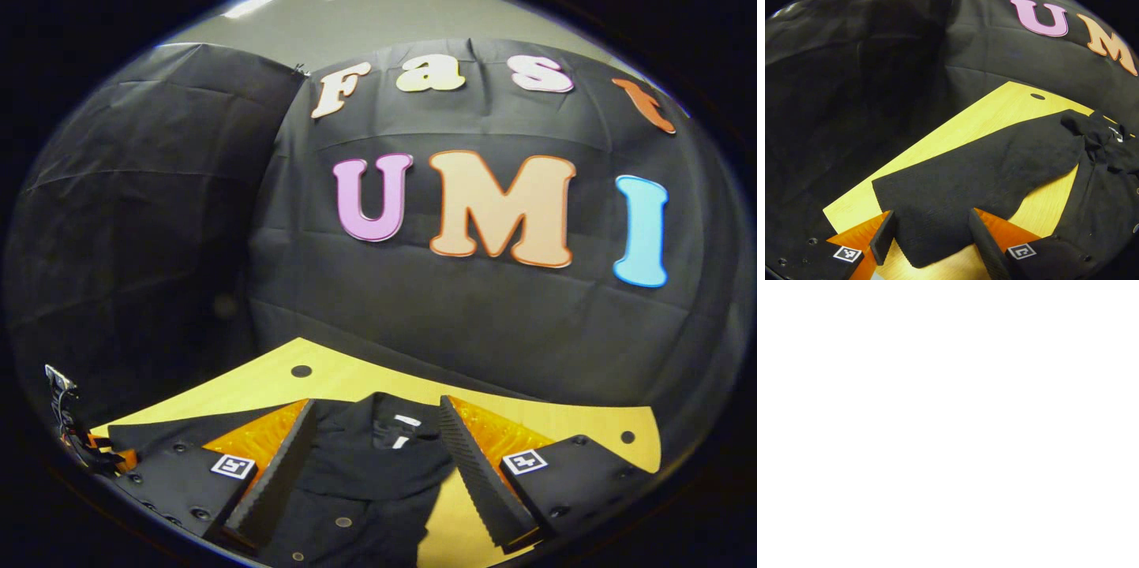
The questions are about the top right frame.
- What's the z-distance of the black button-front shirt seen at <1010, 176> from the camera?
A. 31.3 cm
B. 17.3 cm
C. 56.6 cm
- B
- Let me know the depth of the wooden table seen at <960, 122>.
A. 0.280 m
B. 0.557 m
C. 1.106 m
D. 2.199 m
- A
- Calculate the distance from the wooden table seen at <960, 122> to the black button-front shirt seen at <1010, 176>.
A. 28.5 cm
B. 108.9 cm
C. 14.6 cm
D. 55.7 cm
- C
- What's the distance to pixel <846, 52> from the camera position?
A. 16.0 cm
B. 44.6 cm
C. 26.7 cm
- C
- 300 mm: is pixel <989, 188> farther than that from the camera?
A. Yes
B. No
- B
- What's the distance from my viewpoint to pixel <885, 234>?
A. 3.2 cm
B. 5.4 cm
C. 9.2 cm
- C
